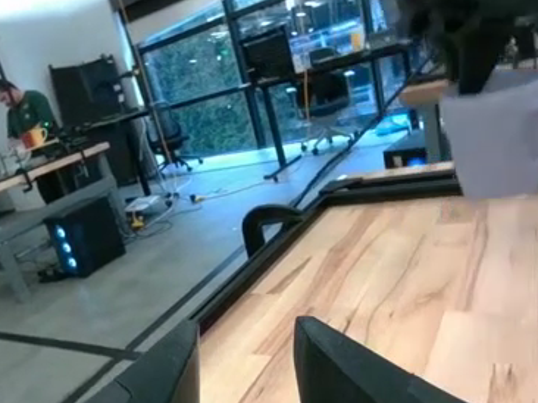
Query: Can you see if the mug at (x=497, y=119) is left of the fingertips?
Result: no
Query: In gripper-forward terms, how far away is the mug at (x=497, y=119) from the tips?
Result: Close to 32.1cm.
